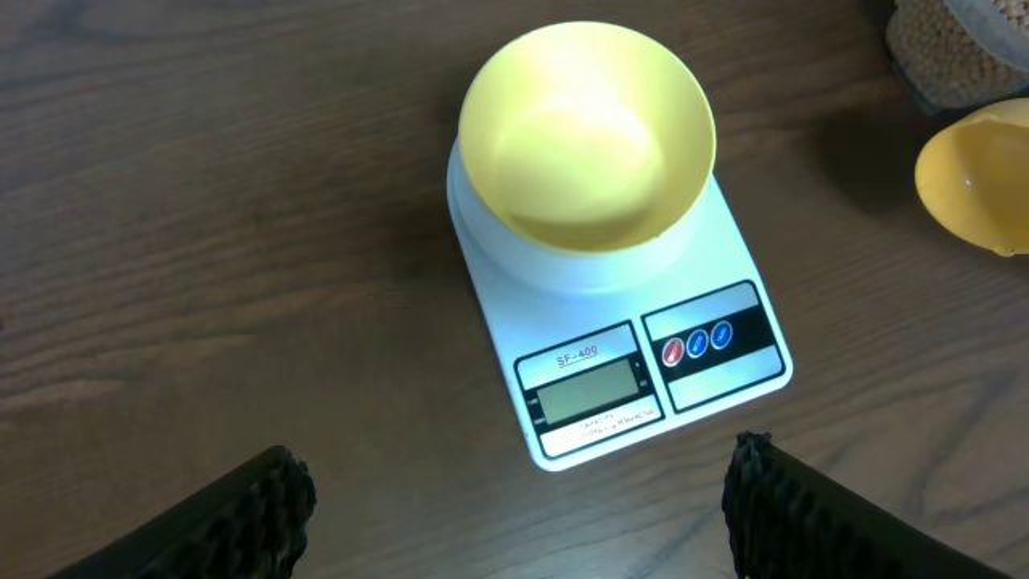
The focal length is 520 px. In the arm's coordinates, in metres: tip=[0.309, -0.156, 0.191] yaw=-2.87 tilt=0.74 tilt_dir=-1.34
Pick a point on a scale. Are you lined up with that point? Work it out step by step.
Scale: at (637, 335)
Spot straight below the gripper: (503, 452)
Error right in the picture ≈ 0.071 m
Error up in the picture ≈ 0.062 m
Picture right, in the arm's axes = (cos(yaw), sin(yaw)) = (cos(-2.87), sin(-2.87)) = (-0.963, -0.268)
Picture up, in the arm's axes = (-sin(yaw), cos(yaw)) = (0.268, -0.963)
Move = error right · picture right + error up · picture up = 0.071 · (-0.963, -0.268) + 0.062 · (0.268, -0.963) = (-0.052, -0.079) m
Goal = tip + move = (0.309, -0.156) + (-0.052, -0.079) = (0.257, -0.235) m
Distance to move = √((-0.052)² + (-0.079)²) = 0.095 m
Lined up (within 0.02 m)? 0.095 ≥ 0.02, so no
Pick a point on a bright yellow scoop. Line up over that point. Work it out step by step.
Bright yellow scoop: at (973, 160)
Spot straight below the gripper: (503, 452)
Error right in the picture ≈ 0.218 m
Error up in the picture ≈ 0.135 m
Picture right, in the arm's axes = (cos(yaw), sin(yaw)) = (cos(-2.87), sin(-2.87)) = (-0.963, -0.268)
Picture up, in the arm's axes = (-sin(yaw), cos(yaw)) = (0.268, -0.963)
Move = error right · picture right + error up · picture up = 0.218 · (-0.963, -0.268) + 0.135 · (0.268, -0.963) = (-0.174, -0.188) m
Goal = tip + move = (0.309, -0.156) + (-0.174, -0.188) = (0.135, -0.344) m
Distance to move = √((-0.174)² + (-0.188)²) = 0.256 m
Lined up to begin with (within 0.02 m)? 0.256 ≥ 0.02, so no
